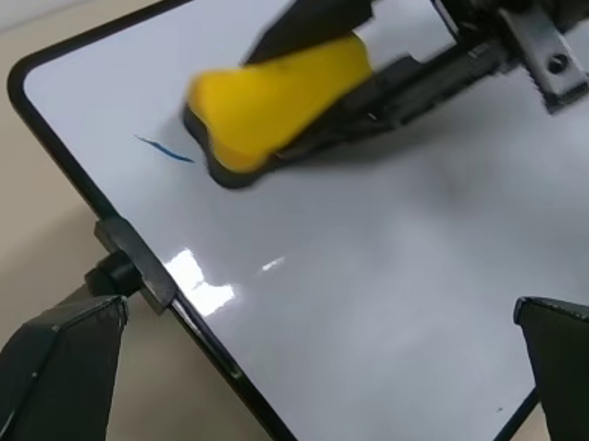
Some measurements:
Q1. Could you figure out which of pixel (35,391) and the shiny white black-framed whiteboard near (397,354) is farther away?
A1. shiny white black-framed whiteboard near (397,354)

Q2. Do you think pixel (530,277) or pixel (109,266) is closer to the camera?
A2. pixel (109,266)

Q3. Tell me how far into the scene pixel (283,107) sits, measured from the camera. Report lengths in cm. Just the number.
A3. 19.0

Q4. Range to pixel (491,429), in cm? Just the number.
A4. 19.2

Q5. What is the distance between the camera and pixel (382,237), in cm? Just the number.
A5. 20.7

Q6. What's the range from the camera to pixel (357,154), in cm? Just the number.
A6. 21.8

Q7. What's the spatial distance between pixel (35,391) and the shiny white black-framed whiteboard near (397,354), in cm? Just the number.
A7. 14.4

